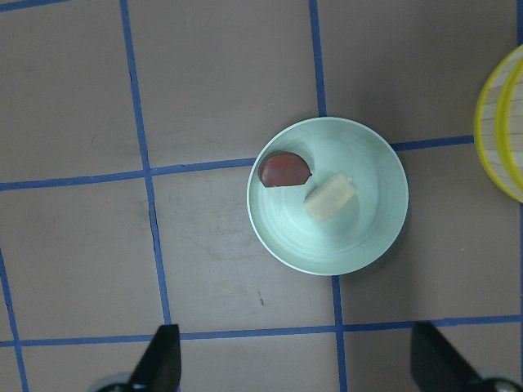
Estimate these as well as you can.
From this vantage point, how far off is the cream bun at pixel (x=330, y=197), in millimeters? 477
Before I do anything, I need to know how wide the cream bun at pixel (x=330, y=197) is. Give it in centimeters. 3.9
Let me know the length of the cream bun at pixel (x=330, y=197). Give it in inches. 2.7
